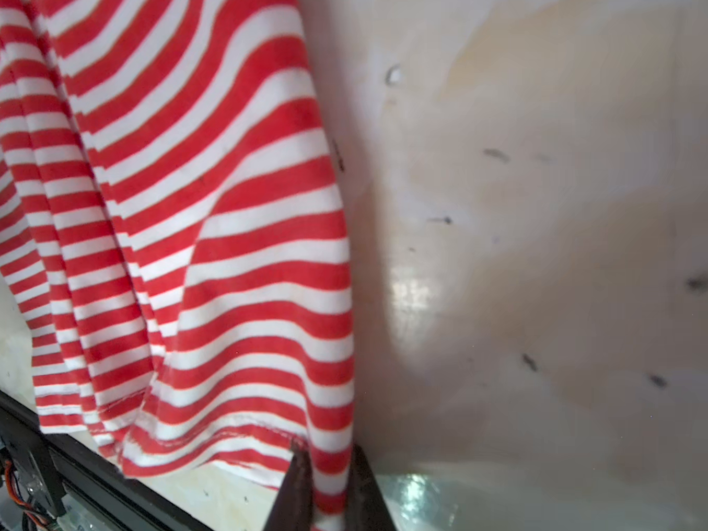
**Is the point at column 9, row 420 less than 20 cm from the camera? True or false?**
False.

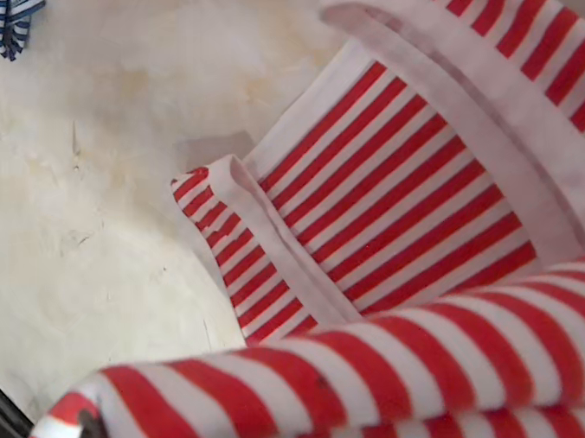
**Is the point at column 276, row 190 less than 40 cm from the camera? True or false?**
True.

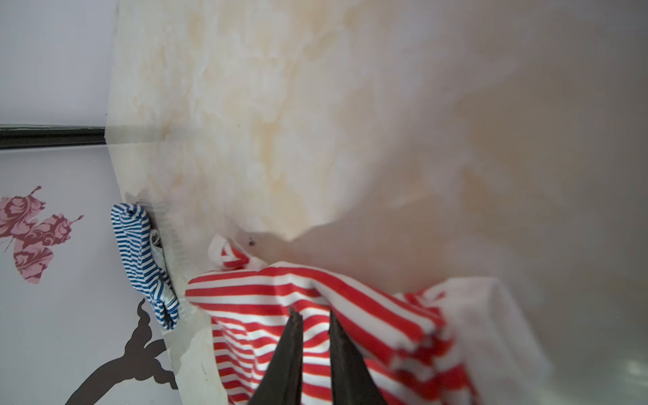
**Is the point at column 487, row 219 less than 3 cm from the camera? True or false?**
False.

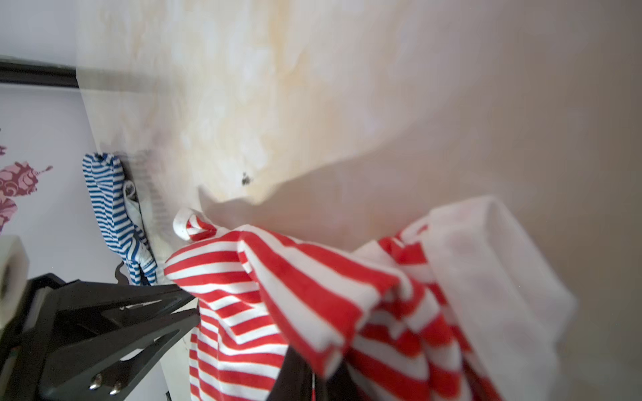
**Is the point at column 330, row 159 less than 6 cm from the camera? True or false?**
False.

